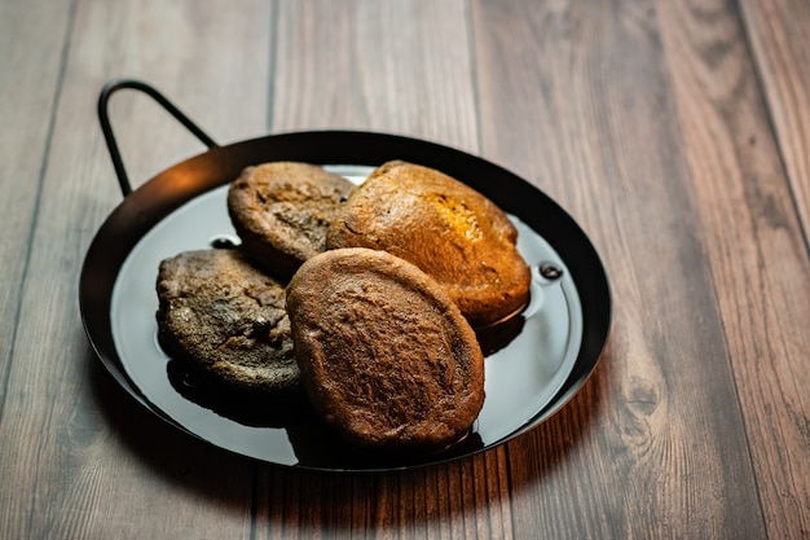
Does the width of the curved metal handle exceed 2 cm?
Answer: Yes
